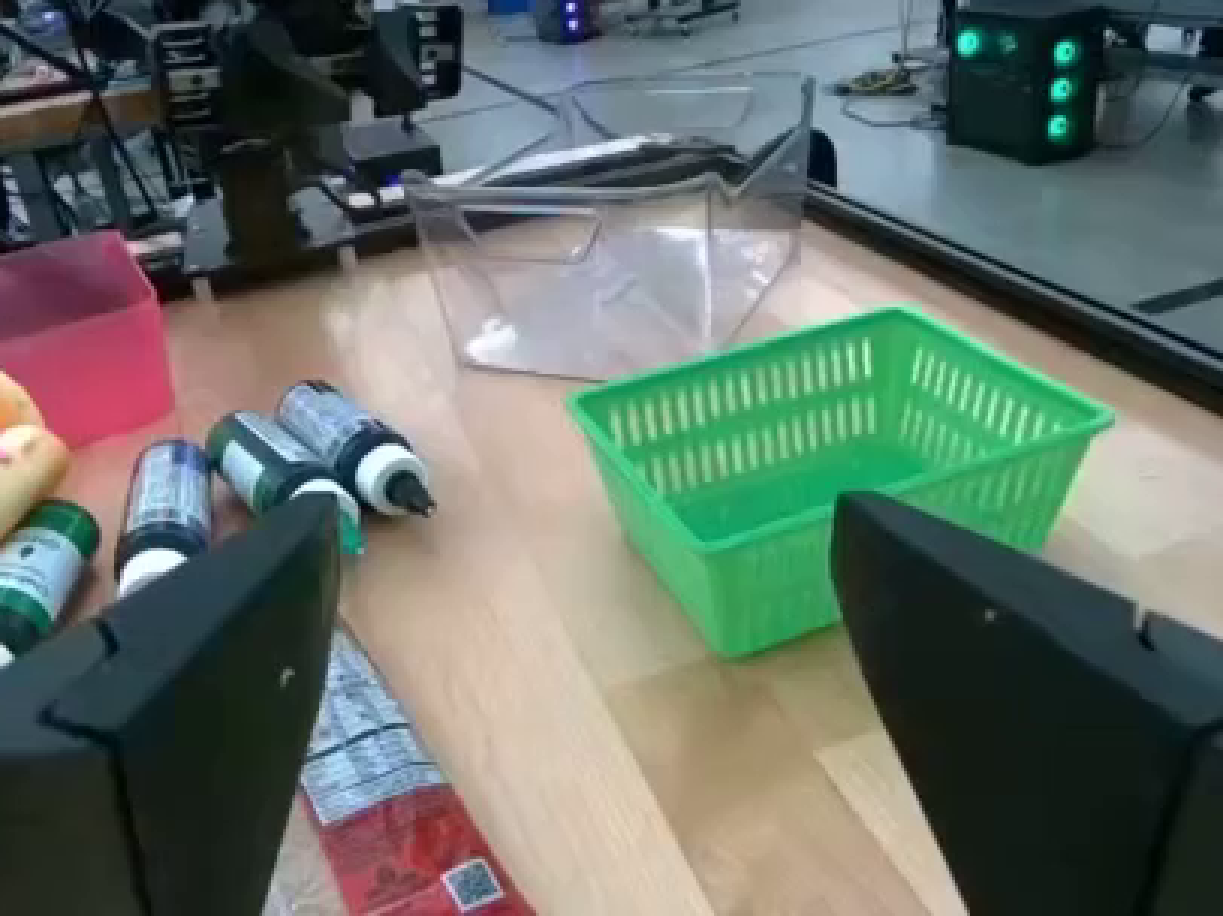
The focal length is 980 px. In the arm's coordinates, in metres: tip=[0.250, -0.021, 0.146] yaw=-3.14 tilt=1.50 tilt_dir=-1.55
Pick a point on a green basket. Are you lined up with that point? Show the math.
Green basket: at (857, 405)
Going straight down, the gripper lands: below the picture
Gap right in the picture ≈ 0.113 m
Gap up in the picture ≈ 0.273 m
Picture right, in the arm's axes = (cos(yaw), sin(yaw)) = (cos(-3.14), sin(-3.14)) = (-1.000, -0.002)
Picture up, in the arm's axes = (-sin(yaw), cos(yaw)) = (0.002, -1.000)
Move = gap right · picture right + gap up · picture up = 0.113 · (-1.000, -0.002) + 0.273 · (0.002, -1.000) = (-0.112, -0.273) m
Goal = tip + move = (0.250, -0.021) + (-0.112, -0.273) = (0.138, -0.294) m
Distance to move = √((-0.112)² + (-0.273)²) = 0.295 m
Lined up (within 0.02 m)? 0.295 ≥ 0.02, so no
